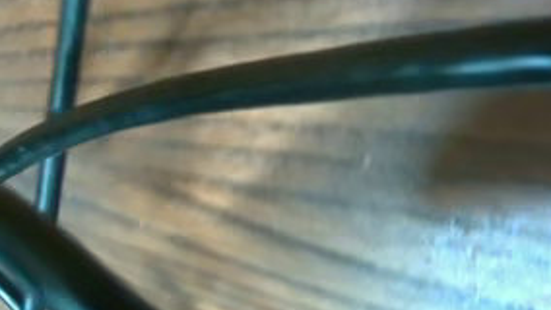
- what is distance of the spot at (410, 26) to the camera
I need it in inches. Just the number.
= 3.7
- Which one is closer up, the spot at (72, 171) or the spot at (427, 181)?
= spot at (427, 181)
- Camera distance of the spot at (123, 109)? I need it in inches. Just the number.
= 4.9
- What is the depth value of the spot at (480, 241)? I need it in inches. Just the number.
= 4.1
- What's the depth of the spot at (231, 299) in this frame? I need it in inches. Just the number.
= 5.6
